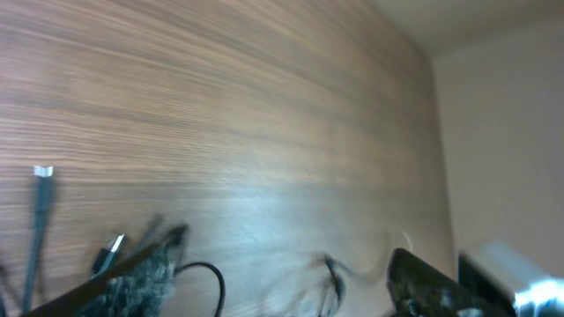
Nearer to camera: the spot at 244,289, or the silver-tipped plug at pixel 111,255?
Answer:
The silver-tipped plug at pixel 111,255.
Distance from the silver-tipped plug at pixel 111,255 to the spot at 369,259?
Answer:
0.393 m.
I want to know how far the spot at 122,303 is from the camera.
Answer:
0.069 m.
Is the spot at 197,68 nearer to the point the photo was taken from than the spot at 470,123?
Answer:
Yes.
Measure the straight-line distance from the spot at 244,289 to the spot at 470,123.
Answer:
0.828 m.
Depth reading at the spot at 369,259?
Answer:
0.479 m.
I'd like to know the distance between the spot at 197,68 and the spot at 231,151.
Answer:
0.092 m.
